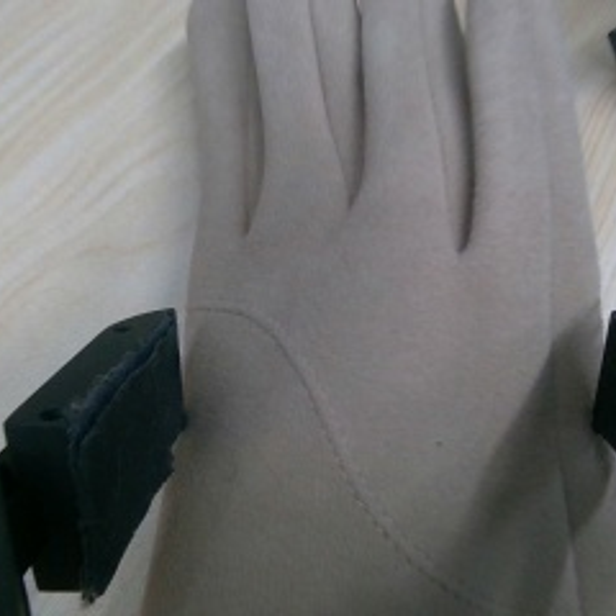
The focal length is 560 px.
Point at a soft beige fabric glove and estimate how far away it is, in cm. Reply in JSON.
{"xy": [396, 483], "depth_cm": 9.7}
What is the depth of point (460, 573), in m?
0.09
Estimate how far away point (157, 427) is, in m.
0.09
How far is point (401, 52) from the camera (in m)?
0.16
